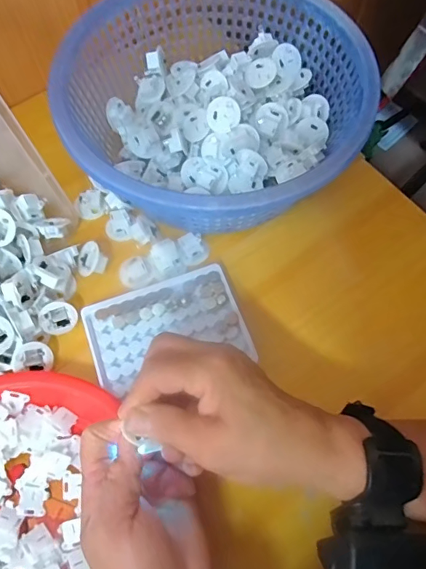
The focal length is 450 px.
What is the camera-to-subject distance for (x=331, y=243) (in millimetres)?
442

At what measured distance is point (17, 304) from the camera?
14.74 inches

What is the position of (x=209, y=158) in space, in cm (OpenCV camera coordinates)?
(-0.4, -12.2, 43.5)

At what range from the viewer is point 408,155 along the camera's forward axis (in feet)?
3.603

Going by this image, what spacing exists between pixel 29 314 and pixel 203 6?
1.166ft

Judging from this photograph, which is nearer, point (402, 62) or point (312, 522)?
point (312, 522)

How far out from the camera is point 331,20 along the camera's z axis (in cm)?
41.9

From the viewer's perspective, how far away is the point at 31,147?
0.358m

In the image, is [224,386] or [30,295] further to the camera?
[30,295]

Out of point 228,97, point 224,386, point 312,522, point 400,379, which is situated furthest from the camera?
point 228,97

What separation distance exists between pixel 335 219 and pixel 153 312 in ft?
0.676

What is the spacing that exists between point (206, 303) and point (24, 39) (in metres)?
0.337

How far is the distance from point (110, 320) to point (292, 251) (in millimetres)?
186

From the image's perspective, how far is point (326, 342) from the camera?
399 mm

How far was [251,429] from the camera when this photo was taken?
25.2 cm

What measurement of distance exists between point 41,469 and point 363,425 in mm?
243

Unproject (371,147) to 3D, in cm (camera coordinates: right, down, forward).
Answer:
(36.7, -31.9, 104.4)

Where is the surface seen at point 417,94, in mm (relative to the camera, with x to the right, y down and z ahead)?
(496, -462, 1093)

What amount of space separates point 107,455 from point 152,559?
68 millimetres

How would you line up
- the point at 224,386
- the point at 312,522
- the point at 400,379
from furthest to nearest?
the point at 400,379 > the point at 312,522 > the point at 224,386

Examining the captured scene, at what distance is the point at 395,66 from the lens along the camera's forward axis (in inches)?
15.50

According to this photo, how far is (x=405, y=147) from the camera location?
1095 millimetres
